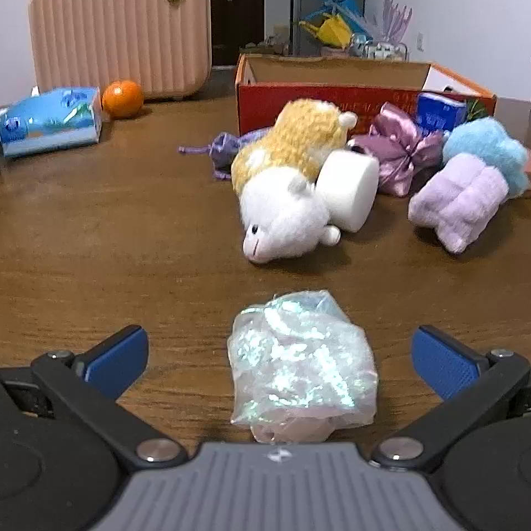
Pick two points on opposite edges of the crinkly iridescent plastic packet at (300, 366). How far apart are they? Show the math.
Physical span ≈ 5.8 cm
Edges: (231, 370), (375, 363)
Apparent span = √((375 − 231)² + (370 − 363)²) = 144 px
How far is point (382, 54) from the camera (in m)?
1.967
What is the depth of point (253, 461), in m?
0.057
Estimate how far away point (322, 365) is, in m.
0.150
